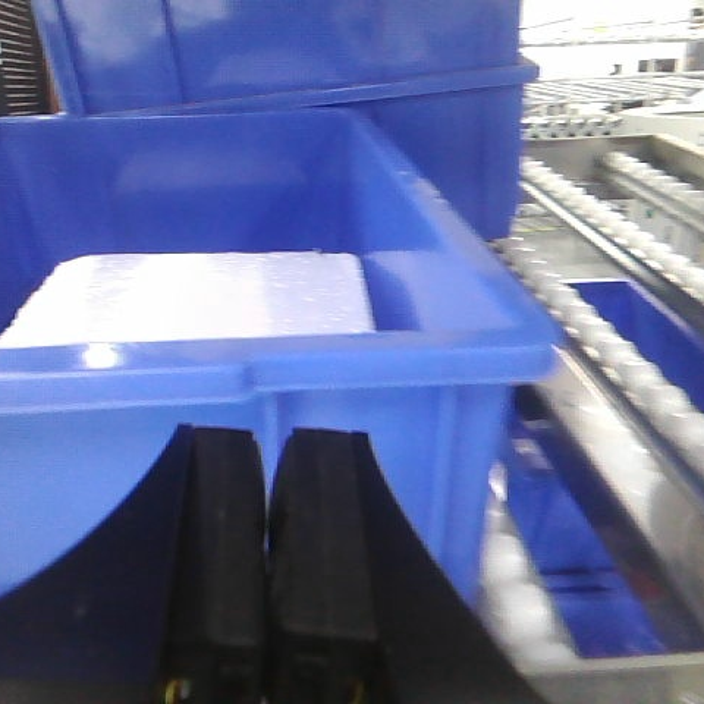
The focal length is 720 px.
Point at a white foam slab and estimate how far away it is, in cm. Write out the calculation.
Position in the image: (194, 294)
Endpoints: (20, 308), (365, 285)
Size in the image = √((365 − 20)² + (308 − 285)²) = 346 px
Actual size ≈ 24.7 cm
Depth = focal length × actual size / size in the image = 720 × 24.7 / 346 = 51.4 cm
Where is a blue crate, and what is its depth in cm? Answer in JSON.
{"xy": [165, 398], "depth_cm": 24.8}
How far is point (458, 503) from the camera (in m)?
0.300
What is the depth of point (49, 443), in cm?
27.4
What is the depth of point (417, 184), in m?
0.439
